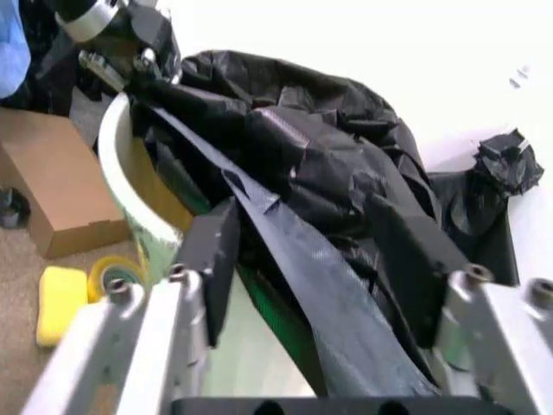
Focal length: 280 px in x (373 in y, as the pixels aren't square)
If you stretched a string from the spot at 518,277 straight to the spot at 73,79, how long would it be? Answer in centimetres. 110.3 centimetres.
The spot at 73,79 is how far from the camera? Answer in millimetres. 828 millimetres.
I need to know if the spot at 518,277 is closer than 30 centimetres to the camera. No.
